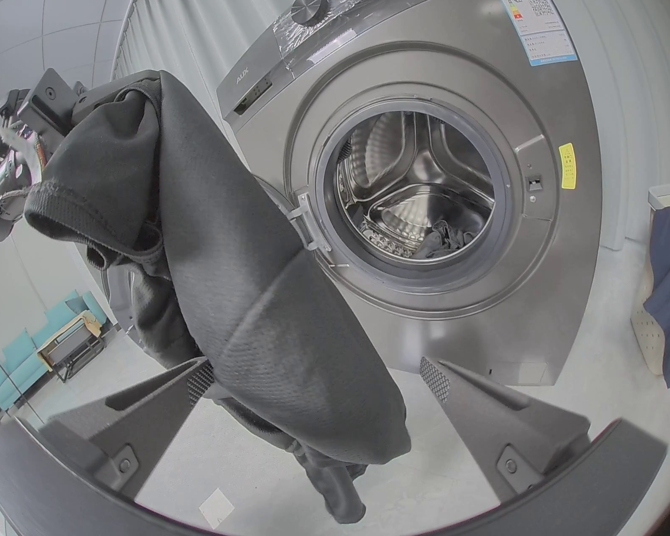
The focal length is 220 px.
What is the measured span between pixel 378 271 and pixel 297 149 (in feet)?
0.927

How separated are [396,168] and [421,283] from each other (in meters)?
0.345

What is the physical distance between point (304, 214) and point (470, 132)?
32.5cm

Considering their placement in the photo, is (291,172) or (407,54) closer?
(407,54)

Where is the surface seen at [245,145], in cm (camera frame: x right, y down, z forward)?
(-19.2, -26.5, 40.6)

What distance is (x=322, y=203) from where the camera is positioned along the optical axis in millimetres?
403

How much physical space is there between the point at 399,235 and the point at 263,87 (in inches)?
21.49

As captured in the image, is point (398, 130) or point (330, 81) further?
point (398, 130)

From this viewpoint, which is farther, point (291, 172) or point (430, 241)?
point (430, 241)

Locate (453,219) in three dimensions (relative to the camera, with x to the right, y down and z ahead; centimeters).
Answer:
(35.5, -13.7, 60.2)

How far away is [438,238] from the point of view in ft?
1.710

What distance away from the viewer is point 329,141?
321mm

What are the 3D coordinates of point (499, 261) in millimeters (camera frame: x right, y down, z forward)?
(250, -6, 292)

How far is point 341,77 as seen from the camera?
0.822 feet

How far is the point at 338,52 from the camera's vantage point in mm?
220

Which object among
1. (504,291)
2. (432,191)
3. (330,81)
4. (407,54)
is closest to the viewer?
(407,54)

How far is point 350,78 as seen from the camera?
247mm

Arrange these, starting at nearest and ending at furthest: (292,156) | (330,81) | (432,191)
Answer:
1. (330,81)
2. (292,156)
3. (432,191)

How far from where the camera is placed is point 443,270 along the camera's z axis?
39.1 centimetres

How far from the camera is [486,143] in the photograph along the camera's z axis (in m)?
0.218

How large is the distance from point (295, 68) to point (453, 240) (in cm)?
47.8

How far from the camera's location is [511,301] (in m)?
0.310

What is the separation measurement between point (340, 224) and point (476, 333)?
348 millimetres
